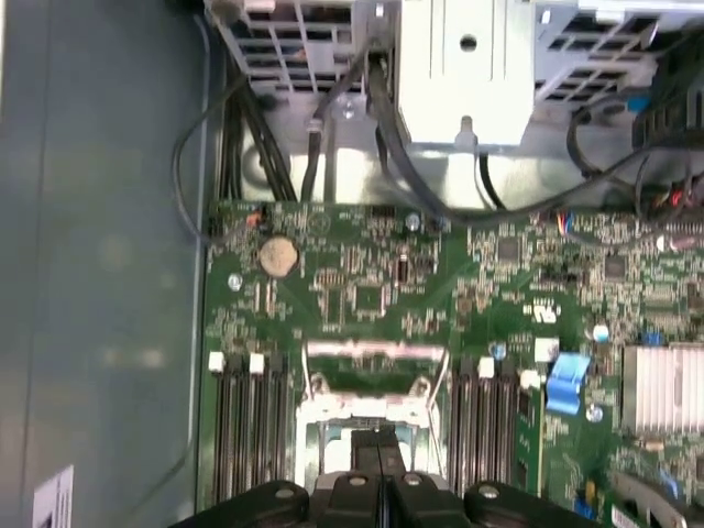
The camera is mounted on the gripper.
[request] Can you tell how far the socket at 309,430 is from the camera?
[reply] roughly 9.0 inches
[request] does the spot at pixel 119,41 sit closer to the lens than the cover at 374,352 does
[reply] yes
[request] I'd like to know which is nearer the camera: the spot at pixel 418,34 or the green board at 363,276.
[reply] the spot at pixel 418,34
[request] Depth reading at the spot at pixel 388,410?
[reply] roughly 8.9 inches
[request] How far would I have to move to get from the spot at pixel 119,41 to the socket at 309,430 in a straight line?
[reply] roughly 7.6 inches
